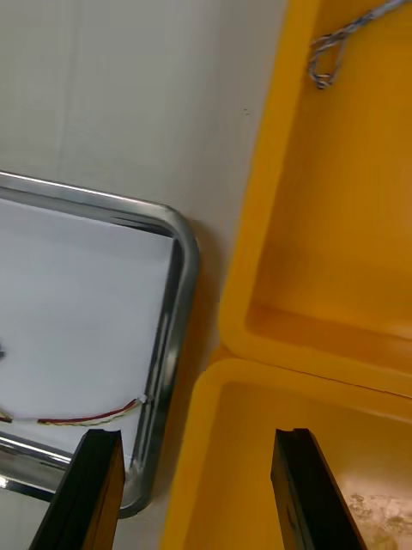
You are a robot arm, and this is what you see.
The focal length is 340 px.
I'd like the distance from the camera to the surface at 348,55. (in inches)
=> 9.1
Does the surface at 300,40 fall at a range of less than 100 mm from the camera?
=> No
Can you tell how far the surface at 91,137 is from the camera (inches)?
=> 10.3
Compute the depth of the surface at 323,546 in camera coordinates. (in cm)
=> 6.8
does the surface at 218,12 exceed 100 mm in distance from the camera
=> Yes
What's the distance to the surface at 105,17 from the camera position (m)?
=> 0.247
